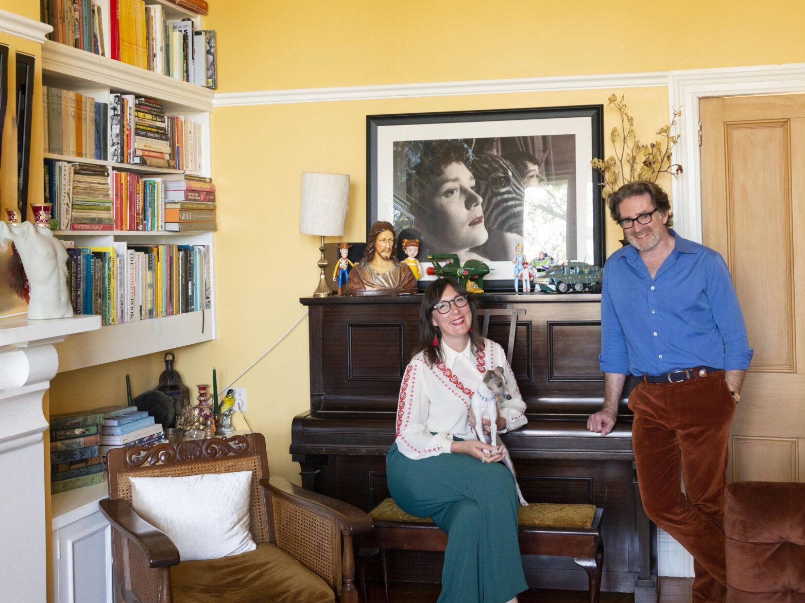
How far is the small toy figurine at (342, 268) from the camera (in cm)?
439.8
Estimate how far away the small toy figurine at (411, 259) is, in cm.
433.2
